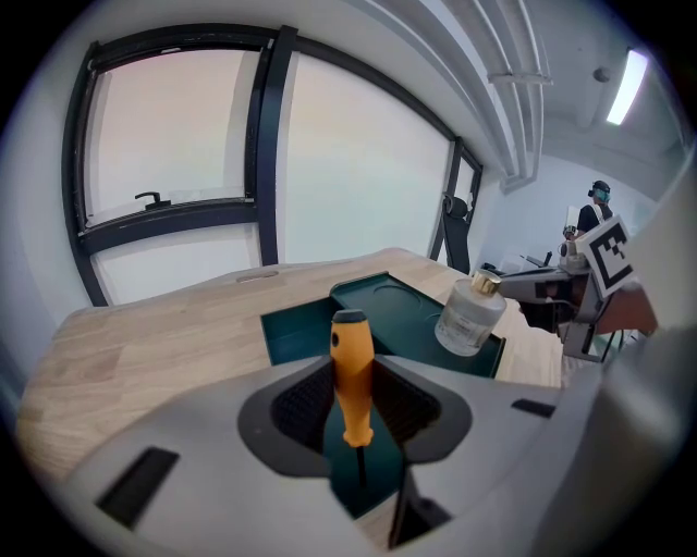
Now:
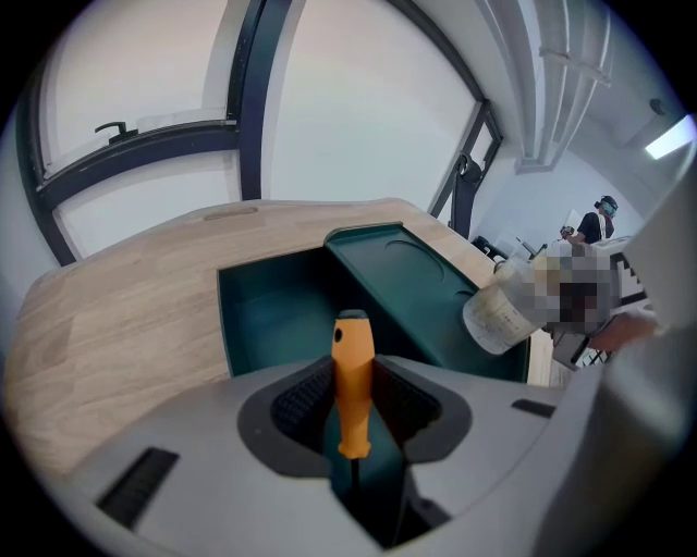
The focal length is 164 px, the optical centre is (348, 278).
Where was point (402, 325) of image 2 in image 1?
[384, 341]
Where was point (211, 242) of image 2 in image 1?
[244, 298]
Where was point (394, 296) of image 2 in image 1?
[379, 324]
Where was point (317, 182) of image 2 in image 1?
[324, 243]
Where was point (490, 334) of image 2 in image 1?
[453, 339]
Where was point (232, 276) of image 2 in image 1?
[268, 320]
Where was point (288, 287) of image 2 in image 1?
[306, 329]
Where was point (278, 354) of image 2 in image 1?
hidden
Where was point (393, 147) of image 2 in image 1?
[385, 203]
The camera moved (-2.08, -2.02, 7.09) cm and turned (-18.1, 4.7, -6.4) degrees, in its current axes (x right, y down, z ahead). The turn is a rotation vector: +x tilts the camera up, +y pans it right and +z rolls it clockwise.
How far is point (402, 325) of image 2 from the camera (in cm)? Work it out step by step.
In image 1: (384, 341)
Lens distortion: small
Without the rotation = (384, 341) rotated by (18.1, -4.7, 6.4) degrees = (364, 289)
Parallax in x = 364 − 402 = -38 px
Pixels from centre = 364 − 348 = 16 px
Depth = (focal length × move right − pixels from centre × move ahead) / parallax = (164 × (-2.08) − 16 × 7.09) / (-38) = (-341.12 − 113.44) / (-38) = -454.56 / (-38) = 12.0 cm
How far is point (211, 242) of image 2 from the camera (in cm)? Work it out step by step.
In image 1: (244, 298)
Lens distortion: too large to triangulate
Estimated depth ≈ 22.0 cm
